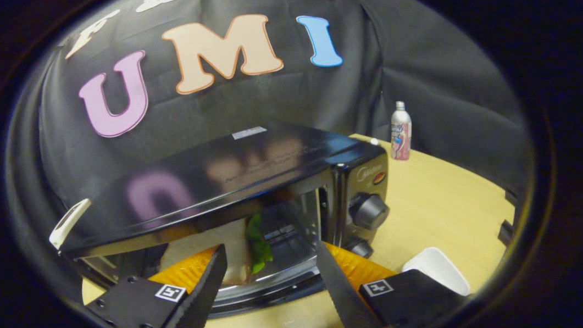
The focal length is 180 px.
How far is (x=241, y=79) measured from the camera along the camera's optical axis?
0.496 meters

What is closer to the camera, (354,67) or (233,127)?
(233,127)

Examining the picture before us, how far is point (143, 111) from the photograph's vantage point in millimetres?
389

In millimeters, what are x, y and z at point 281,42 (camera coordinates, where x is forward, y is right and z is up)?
(493, -20, 495)

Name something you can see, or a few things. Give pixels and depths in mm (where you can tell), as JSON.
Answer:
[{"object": "wire rack", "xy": [284, 235]}, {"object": "toaster oven", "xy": [224, 192]}, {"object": "wooden table", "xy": [438, 203]}, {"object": "bottle", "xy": [400, 131], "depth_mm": 436}, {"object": "green leaf", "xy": [258, 244]}, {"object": "orange plate", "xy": [180, 273], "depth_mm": 73}]

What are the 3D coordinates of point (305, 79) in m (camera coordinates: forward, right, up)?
(0.587, 0.057, 0.350)

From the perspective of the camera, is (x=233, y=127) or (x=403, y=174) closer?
(x=403, y=174)

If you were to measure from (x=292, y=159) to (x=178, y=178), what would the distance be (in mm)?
101

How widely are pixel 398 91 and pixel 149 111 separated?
1.075 meters

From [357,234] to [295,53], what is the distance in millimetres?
658

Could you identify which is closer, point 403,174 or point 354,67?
point 403,174

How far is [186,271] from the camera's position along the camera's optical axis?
7.7 centimetres

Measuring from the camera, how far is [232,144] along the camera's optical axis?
0.677 ft

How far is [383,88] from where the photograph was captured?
2.624 ft

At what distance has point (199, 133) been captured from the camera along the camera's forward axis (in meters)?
0.503

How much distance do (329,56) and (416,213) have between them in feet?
2.226

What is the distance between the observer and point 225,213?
89mm

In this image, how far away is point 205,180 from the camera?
121mm
